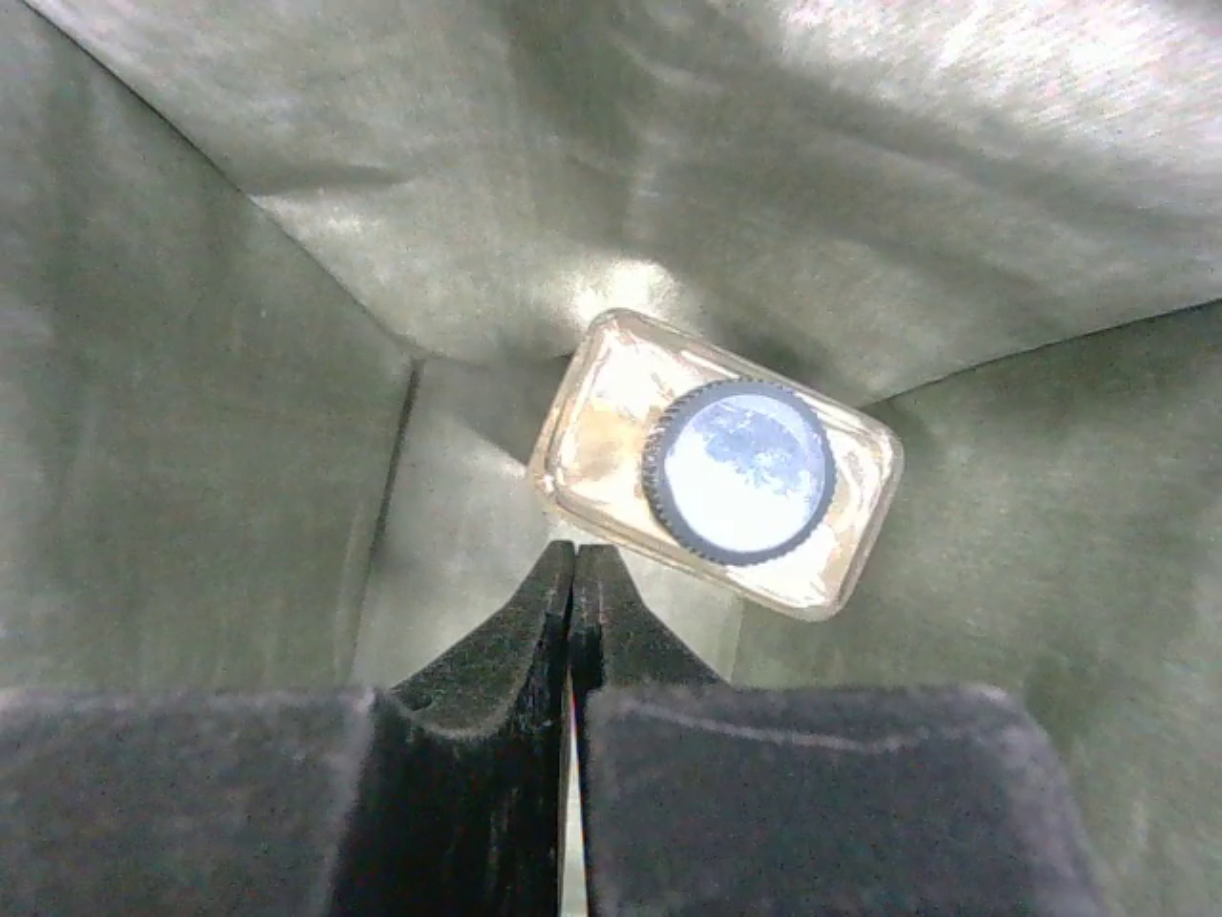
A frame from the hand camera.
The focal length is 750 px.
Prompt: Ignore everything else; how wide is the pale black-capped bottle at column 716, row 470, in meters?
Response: 0.034 meters.

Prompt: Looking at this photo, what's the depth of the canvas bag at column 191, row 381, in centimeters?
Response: 16.4 centimeters.

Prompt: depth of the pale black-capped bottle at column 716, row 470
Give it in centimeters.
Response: 13.6 centimeters.

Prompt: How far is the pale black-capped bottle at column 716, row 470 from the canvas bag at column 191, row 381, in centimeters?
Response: 11.6 centimeters.

